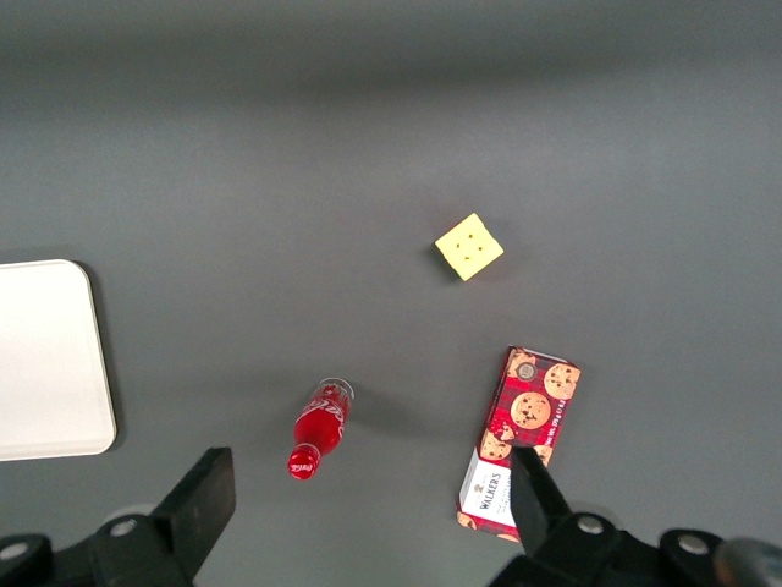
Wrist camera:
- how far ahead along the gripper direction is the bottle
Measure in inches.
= 12.7
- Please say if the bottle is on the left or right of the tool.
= left
